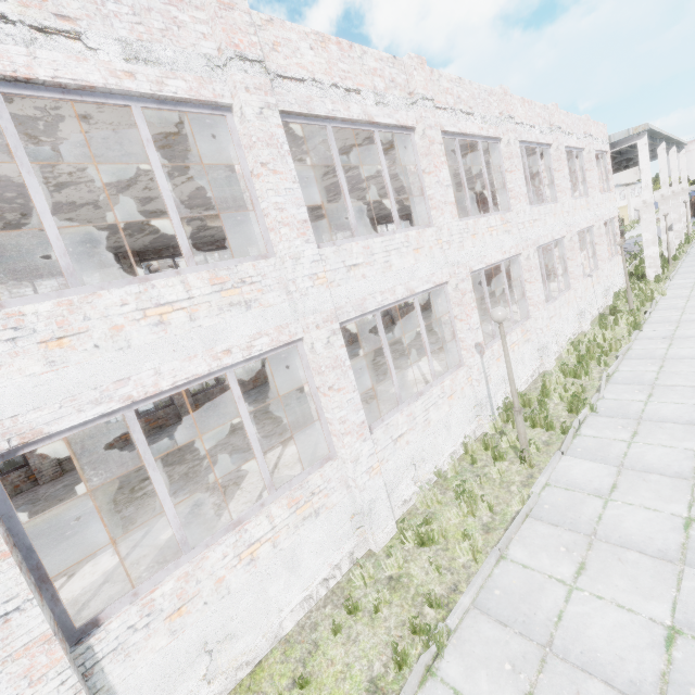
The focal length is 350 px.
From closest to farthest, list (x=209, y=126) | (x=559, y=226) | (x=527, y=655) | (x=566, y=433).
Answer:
(x=527, y=655) → (x=209, y=126) → (x=566, y=433) → (x=559, y=226)

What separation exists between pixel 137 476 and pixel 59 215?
681cm

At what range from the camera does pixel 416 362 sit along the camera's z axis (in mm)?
12875

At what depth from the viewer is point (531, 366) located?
1138 cm

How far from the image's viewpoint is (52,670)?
11.0 feet

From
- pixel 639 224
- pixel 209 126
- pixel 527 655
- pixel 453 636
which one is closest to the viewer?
pixel 527 655

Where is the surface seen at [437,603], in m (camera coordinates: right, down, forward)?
(1.26, 3.61, 4.91)

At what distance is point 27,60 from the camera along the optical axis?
3549 millimetres

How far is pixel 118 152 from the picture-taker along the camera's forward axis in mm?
5992

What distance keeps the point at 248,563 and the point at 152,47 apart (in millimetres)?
6854

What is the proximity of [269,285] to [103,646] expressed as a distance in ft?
15.4

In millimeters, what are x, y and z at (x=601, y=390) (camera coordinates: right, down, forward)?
(6835, 1156, 9367)

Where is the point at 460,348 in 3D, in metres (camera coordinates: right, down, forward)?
(2.89, 0.01, 8.86)

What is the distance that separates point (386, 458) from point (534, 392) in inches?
248

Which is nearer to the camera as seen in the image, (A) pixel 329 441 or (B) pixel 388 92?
(A) pixel 329 441

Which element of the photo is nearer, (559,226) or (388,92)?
(388,92)

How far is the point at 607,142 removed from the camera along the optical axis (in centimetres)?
1900

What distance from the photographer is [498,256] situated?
33.3ft

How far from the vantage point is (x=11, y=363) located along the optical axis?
3391mm

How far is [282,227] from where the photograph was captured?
521 cm

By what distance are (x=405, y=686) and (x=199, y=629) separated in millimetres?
2613

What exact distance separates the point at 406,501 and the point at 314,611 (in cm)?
260

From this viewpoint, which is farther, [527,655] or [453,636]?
[453,636]
